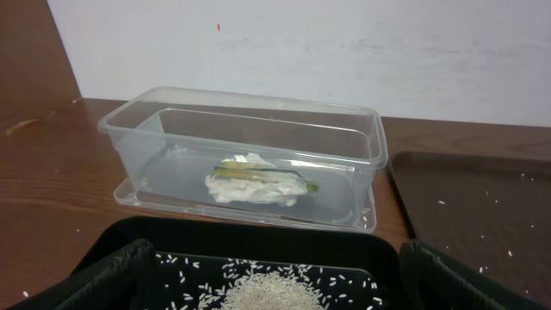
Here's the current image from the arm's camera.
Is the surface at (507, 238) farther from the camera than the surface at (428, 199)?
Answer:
no
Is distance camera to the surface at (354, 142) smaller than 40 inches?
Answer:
yes
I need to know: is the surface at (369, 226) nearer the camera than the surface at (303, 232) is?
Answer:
no
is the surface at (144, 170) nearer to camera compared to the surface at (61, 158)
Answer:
yes
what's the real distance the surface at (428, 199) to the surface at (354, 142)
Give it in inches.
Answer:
Just about 4.8 inches.
